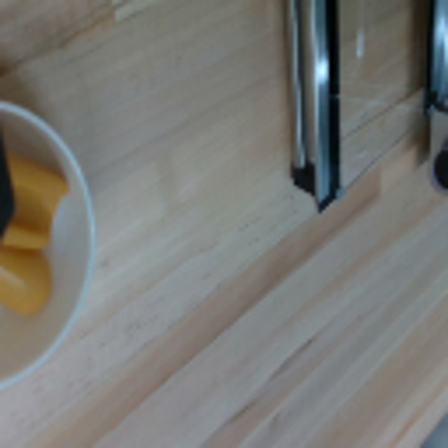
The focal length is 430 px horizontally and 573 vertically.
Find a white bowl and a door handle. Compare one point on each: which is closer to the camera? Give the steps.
White bowl: at (26, 344), depth ≈ 26.1 cm
Door handle: at (313, 33), depth ≈ 33.5 cm
Depths: 26.1 < 33.5
Closer: white bowl
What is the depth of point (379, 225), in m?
0.483
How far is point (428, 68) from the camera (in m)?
0.446
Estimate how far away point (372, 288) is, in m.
0.504
